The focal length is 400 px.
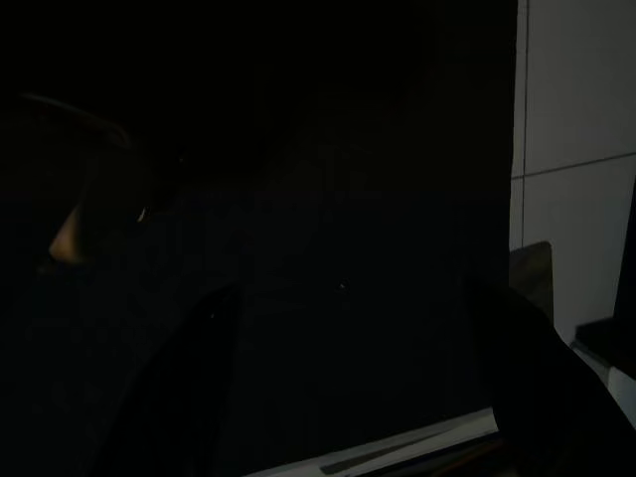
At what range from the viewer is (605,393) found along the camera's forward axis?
69 mm

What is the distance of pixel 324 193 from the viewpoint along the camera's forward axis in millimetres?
353
